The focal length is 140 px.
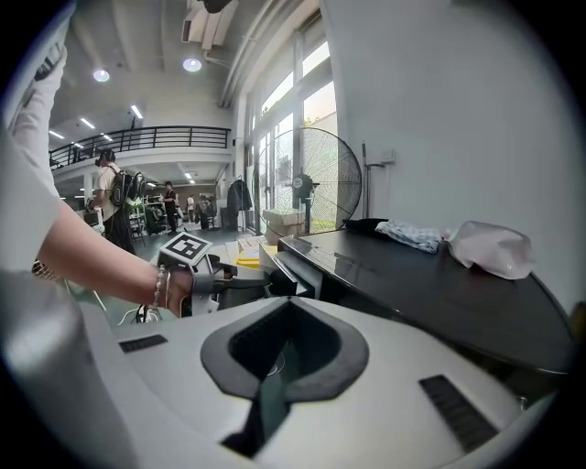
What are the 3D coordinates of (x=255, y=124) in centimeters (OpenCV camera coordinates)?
(-95.8, -284.1, 313.3)

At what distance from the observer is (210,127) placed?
4.123 metres

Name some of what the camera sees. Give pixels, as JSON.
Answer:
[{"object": "drawer", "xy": [285, 264]}]

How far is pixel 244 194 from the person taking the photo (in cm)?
341.5

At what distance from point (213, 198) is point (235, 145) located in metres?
2.331

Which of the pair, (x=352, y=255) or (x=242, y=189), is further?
(x=242, y=189)

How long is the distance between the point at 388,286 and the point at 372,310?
0.146ft

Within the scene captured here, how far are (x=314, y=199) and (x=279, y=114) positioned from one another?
2232 mm

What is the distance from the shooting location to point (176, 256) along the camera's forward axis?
0.172 m

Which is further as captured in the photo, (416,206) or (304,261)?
(416,206)

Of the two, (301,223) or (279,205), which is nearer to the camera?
(301,223)

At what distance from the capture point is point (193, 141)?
395.2cm

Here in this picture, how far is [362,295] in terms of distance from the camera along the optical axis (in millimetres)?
144

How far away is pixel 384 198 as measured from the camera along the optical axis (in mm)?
754

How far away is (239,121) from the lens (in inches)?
144.28

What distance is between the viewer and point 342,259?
0.240m

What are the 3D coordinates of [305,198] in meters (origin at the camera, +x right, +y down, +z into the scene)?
(0.105, -0.222, 0.964)

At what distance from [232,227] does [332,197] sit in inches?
165.56
